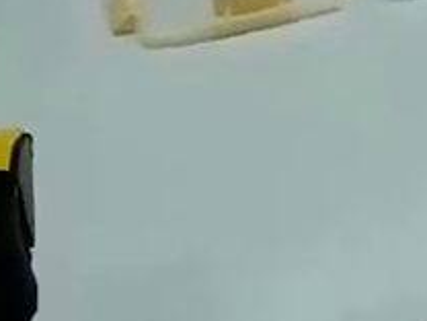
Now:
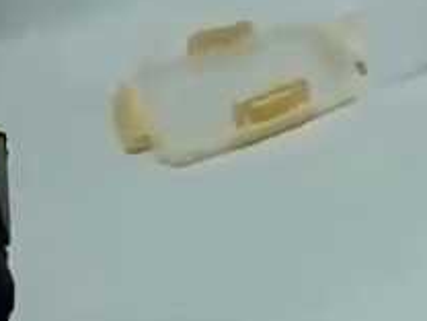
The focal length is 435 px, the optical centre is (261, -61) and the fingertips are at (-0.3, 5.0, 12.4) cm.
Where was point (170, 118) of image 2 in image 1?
[157, 6]
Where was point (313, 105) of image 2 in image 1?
[295, 8]
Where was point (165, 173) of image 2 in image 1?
[146, 56]
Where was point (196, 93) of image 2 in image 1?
out of view
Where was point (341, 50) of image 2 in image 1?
out of view
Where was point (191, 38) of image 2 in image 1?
out of view
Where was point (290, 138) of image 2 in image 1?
[271, 36]
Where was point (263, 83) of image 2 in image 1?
out of view
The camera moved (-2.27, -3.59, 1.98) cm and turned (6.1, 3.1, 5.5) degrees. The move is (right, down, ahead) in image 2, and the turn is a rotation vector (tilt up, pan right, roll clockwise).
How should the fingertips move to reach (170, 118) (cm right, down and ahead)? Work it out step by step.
Match in image 1: (157, 6)
Lens distortion: too large to triangulate
Estimated depth ~ 30.2 cm
Right of the camera ~ -6.8 cm
Down from the camera ~ 13.4 cm
Offset = (right, down, depth) - fingertips = (-6.8, 13.4, 30.2) - (-0.3, 5.0, 12.4) = (-6.5, 8.4, 17.8) cm
Is that point where the fingertips would close? no
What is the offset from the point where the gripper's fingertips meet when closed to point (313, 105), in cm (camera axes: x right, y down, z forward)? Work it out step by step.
Match in image 1: (295, 8)
Lens distortion: too large to triangulate
Estimated depth ~ 31.7 cm
Right of the camera ~ 4.0 cm
Down from the camera ~ 12.8 cm
Offset = (right, down, depth) - fingertips = (4.0, 12.8, 31.7) - (-0.3, 5.0, 12.4) = (4.3, 7.8, 19.3) cm
Is that point where the fingertips would close? no
